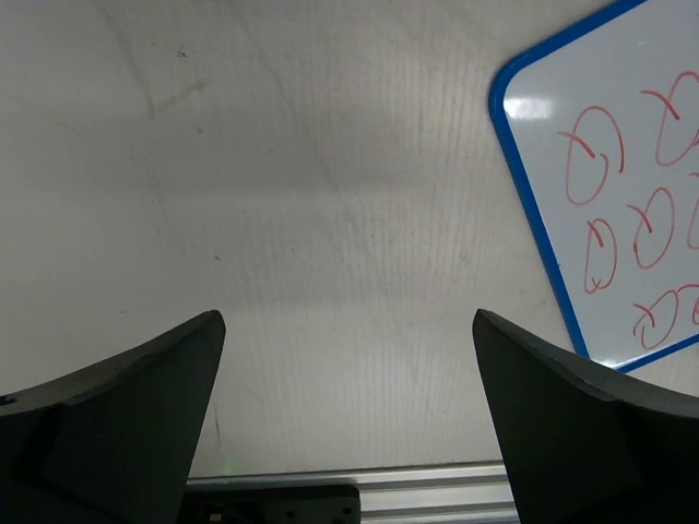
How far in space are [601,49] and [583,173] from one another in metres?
0.057

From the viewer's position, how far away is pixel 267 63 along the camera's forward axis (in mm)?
195

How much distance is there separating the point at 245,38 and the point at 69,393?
0.168 meters

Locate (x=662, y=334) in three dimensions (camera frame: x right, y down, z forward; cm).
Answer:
(20.1, 3.8, 26.5)

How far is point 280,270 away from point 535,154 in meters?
0.145

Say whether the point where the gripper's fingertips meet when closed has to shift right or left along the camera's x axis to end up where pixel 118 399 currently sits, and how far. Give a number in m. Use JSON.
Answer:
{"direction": "left", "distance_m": 0.042}

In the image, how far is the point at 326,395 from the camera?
27.5cm

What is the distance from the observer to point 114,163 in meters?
0.210

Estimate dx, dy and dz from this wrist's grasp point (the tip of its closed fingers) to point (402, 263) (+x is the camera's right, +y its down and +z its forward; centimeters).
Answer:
(3.5, -2.2, 8.9)

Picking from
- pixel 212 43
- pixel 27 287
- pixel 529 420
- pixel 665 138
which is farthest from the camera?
pixel 27 287

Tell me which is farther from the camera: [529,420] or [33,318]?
[33,318]

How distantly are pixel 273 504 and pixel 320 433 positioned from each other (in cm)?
7.4

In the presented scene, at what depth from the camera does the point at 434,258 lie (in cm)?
23.8

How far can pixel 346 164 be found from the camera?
0.215 meters

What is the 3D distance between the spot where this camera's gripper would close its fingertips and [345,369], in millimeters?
126

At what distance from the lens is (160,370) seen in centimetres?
10.3

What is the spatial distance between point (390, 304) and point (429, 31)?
0.139 m

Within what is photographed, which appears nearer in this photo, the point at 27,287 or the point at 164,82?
the point at 164,82

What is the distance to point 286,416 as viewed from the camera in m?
0.280

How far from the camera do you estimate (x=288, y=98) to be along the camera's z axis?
202 millimetres

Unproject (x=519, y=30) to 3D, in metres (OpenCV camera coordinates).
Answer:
(0.080, -0.109, 0.191)

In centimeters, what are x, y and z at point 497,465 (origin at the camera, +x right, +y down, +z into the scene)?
(11.2, 13.8, 30.7)

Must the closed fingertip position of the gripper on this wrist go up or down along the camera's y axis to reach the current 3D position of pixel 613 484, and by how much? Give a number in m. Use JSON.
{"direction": "down", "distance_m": 0.018}

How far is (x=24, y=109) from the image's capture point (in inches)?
7.84

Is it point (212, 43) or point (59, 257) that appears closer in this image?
point (212, 43)

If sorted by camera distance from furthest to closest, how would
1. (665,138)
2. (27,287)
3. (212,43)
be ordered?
(27,287) → (665,138) → (212,43)

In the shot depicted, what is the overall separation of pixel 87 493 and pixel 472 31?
21.3cm
